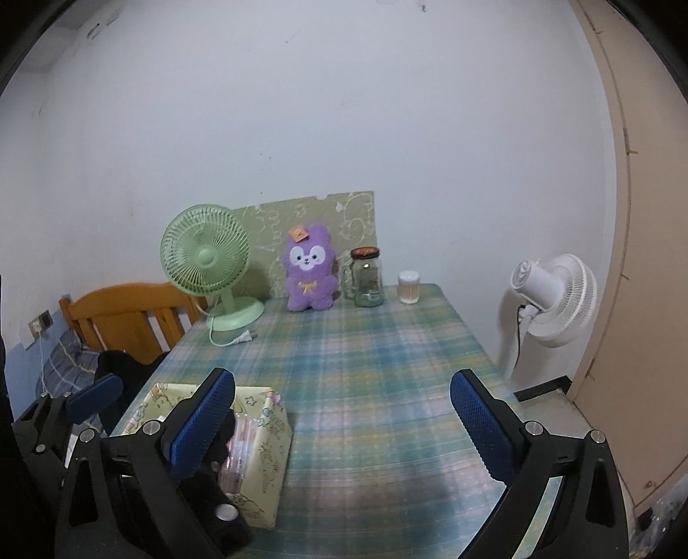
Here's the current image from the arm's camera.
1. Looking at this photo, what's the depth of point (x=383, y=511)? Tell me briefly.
Point (x=383, y=511) is at a depth of 0.222 m.
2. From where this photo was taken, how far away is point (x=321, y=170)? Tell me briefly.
Point (x=321, y=170) lies at roughly 0.641 m from the camera.
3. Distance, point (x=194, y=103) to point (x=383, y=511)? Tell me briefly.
Taking depth into account, point (x=194, y=103) and point (x=383, y=511) are 0.985 m apart.
